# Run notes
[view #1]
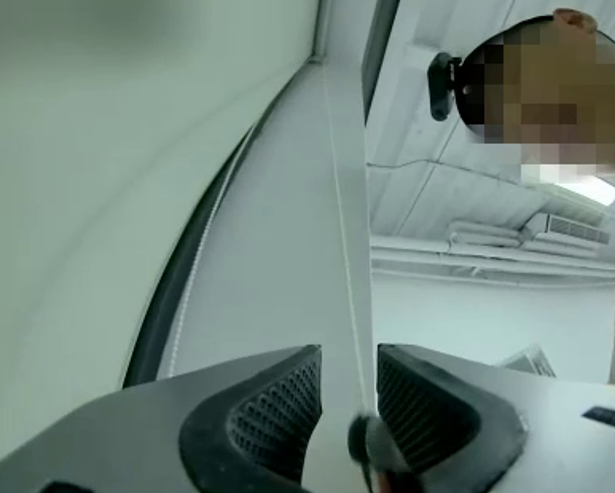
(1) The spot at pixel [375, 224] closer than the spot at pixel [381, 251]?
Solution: nope
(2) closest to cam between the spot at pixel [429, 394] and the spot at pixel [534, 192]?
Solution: the spot at pixel [429, 394]
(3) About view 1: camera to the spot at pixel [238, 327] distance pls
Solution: 0.27 m
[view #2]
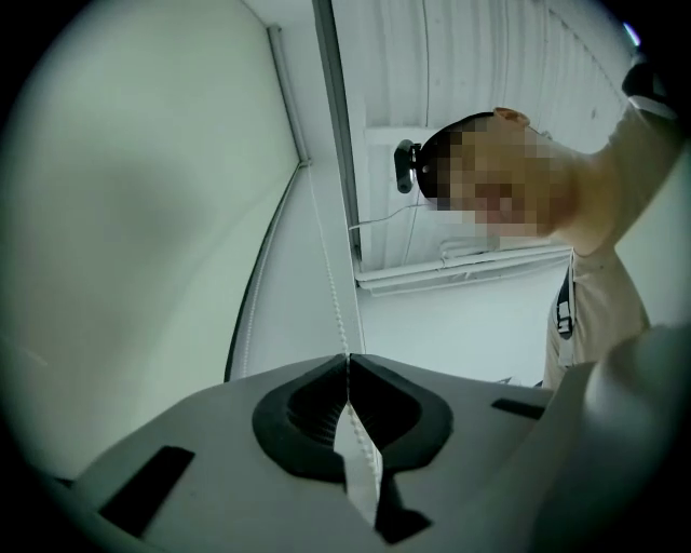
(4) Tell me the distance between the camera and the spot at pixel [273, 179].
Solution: 0.50 m
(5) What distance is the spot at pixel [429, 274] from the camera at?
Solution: 1.75 m
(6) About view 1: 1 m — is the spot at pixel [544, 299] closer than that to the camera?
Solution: nope
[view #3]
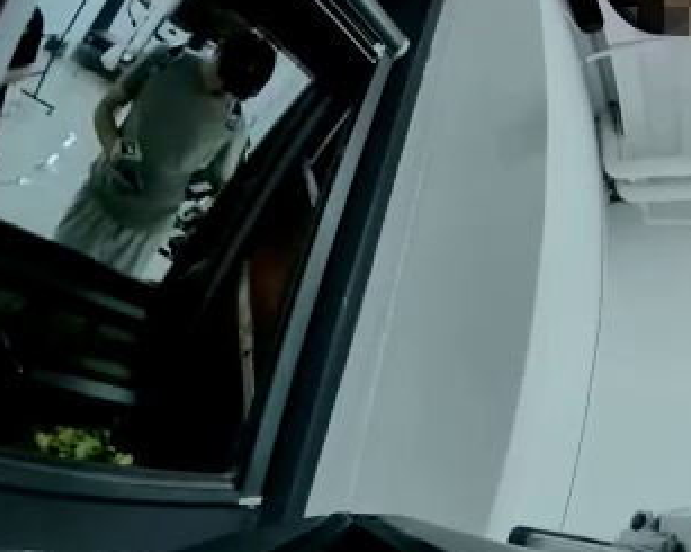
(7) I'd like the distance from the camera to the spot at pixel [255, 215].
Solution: 0.63 m
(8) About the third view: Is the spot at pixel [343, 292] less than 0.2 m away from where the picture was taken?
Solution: nope
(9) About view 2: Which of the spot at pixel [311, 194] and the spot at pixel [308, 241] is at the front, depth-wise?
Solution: the spot at pixel [308, 241]
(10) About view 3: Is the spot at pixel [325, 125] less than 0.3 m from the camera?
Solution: nope
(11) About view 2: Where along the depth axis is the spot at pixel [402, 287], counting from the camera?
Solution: 2.02 m
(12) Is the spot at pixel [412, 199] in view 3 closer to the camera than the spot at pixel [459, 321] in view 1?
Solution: yep
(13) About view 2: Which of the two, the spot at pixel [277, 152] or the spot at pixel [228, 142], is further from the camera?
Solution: the spot at pixel [277, 152]
